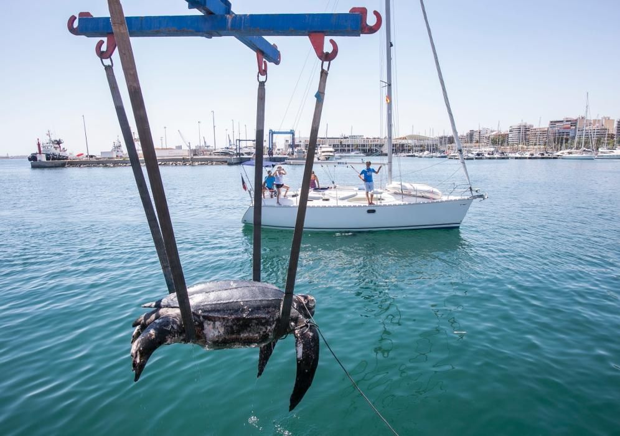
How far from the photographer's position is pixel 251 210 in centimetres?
2184

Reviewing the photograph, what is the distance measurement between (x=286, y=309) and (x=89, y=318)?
27.8ft

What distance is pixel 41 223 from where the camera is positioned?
24.7 meters

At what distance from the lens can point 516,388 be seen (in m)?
7.21

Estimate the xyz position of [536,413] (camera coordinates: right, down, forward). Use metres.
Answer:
(4.14, 3.58, 6.52)

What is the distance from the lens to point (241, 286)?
16.1ft

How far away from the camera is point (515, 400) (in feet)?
22.6

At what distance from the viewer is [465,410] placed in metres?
6.66

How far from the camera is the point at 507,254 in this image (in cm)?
1680

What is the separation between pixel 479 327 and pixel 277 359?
5.66 m

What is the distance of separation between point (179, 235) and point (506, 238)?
1875 cm

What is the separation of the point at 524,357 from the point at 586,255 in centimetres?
1101

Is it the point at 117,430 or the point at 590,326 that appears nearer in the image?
the point at 117,430

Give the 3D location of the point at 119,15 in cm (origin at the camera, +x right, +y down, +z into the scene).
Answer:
(-172, -183, 322)

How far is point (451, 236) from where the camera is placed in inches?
797

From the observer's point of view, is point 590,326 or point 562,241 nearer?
point 590,326

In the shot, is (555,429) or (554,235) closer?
(555,429)

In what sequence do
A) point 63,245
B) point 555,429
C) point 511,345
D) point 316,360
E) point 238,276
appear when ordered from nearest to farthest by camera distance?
point 316,360 < point 555,429 < point 511,345 < point 238,276 < point 63,245

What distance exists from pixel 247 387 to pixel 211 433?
132 centimetres

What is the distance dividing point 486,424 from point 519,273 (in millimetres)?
9468

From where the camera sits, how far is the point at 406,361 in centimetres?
834

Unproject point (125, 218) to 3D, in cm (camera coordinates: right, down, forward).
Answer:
(-1366, 7, 2639)

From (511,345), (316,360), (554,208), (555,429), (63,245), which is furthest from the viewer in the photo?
(554,208)
